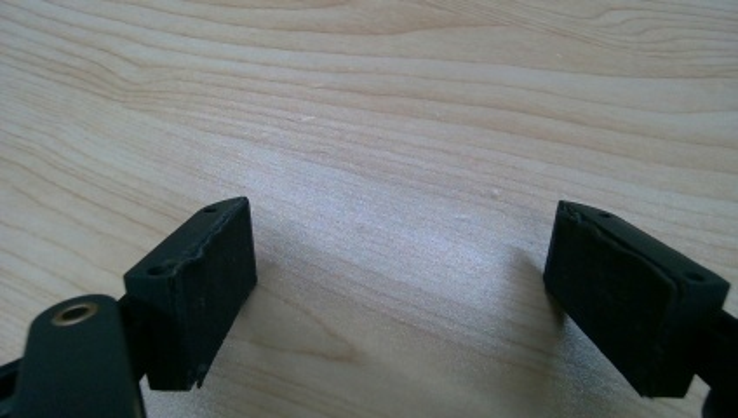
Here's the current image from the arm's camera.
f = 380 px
(1) Find the depth of pixel (x=286, y=105).
a) 13.0 cm
b) 20.7 cm
Solution: a)
(2) Estimate the distance between the camera and pixel (x=161, y=87).
a) 13.3 cm
b) 28.0 cm
c) 6.3 cm
d) 58.7 cm
Solution: a)
(3) i need the depth for pixel (x=627, y=26)
a) 15.0 cm
b) 7.5 cm
c) 10.6 cm
d) 21.2 cm
Solution: a)
(4) between pixel (x=528, y=303) and pixel (x=483, y=96) which is further from camera
a) pixel (x=528, y=303)
b) pixel (x=483, y=96)
Solution: b)
(5) hey which is further back, pixel (x=543, y=337) or pixel (x=75, y=51)
a) pixel (x=75, y=51)
b) pixel (x=543, y=337)
Solution: a)
